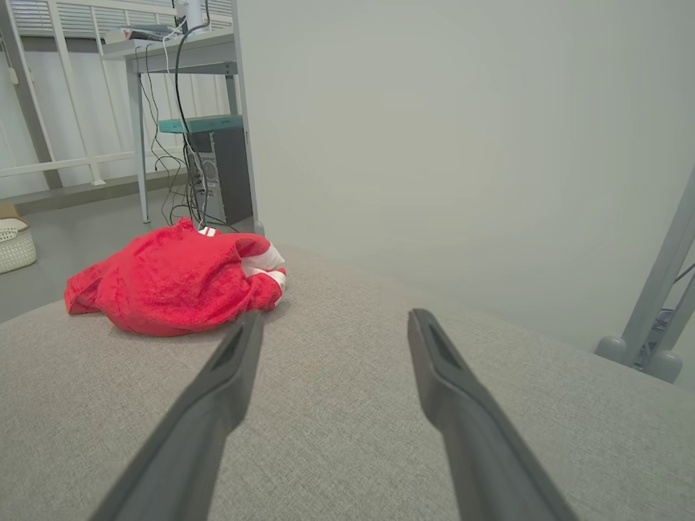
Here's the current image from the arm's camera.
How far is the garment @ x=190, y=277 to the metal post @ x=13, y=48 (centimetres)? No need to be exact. 219 cm
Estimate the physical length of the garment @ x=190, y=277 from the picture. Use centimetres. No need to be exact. 25 cm
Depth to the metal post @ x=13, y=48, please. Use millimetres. 1662 mm
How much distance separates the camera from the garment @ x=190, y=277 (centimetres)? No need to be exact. 34 cm
